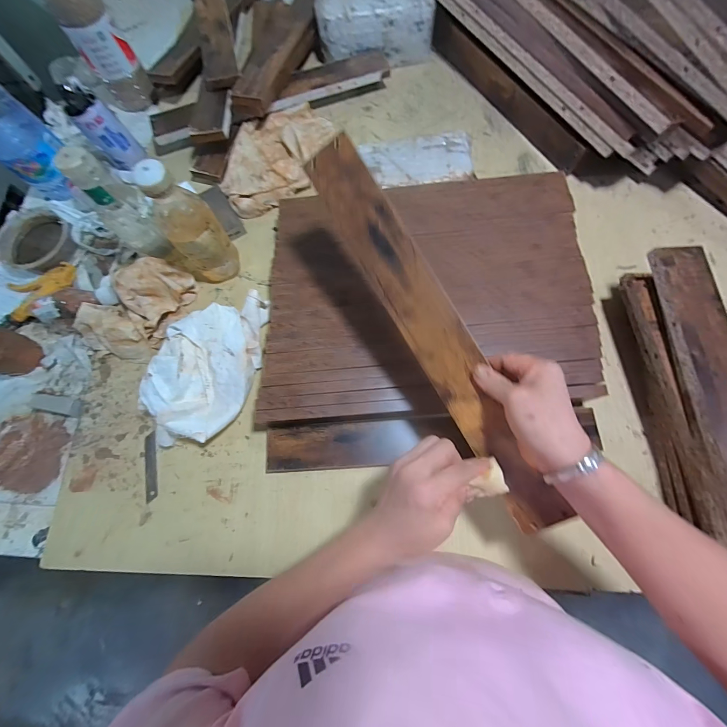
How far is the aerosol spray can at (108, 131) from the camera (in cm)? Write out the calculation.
Edges: (64, 83), (134, 166)
Actual span ≈ 19.8 cm
Span in the image = √((134 - 64)² + (166 - 83)²) = 109 px
Focal length ≈ 330 px
Depth = focal length × actual span / span in the image = 330 × 19.8 / 109 = 59.9 cm
